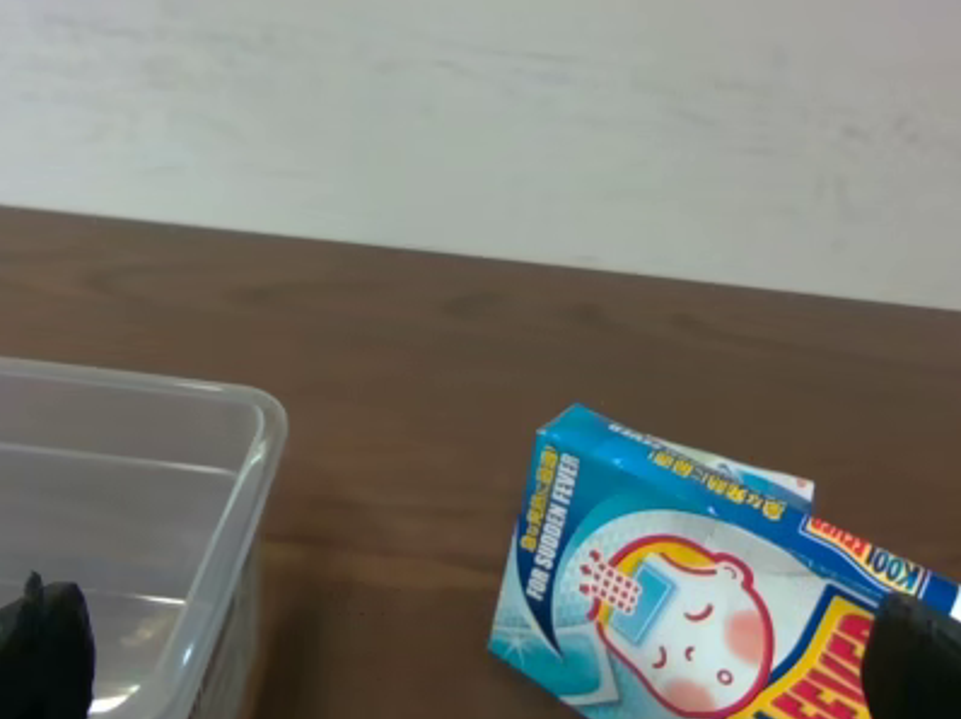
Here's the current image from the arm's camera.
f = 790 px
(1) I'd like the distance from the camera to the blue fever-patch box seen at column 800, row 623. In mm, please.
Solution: Roughly 217 mm.
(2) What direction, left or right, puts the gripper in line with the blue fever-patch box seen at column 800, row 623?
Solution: That's right.
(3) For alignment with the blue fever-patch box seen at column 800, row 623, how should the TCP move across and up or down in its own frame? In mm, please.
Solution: You'd move 90 mm to the right and 84 mm down.
